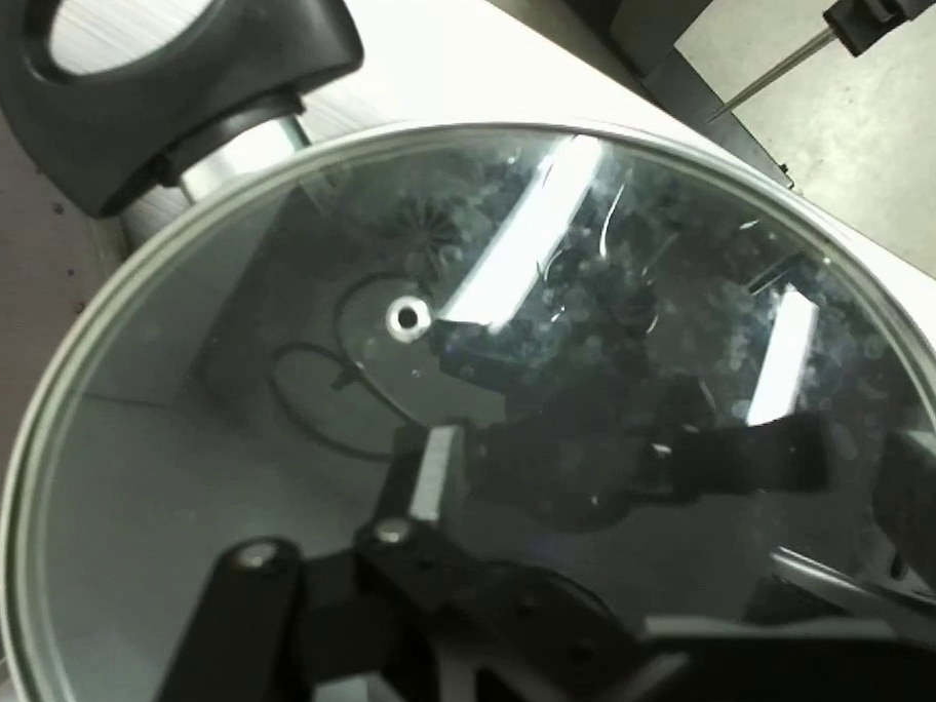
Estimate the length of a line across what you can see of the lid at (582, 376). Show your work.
Physical size ≈ 22.1 cm
Edge pixels: (12, 477), (907, 320)
Size in pixels = √((907 - 12)² + (477 - 320)²) = 909 px
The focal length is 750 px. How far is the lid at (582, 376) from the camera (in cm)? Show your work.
Depth = focal length × physical size / size in pixels = 750 × 22.1 / 909 = 18.2 cm
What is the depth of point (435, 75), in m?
0.28
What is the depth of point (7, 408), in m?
0.29
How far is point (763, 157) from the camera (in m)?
1.11
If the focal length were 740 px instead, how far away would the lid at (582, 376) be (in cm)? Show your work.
Depth = focal length × physical size / size in pixels = 740 × 22.1 / 909 = 18.0 cm
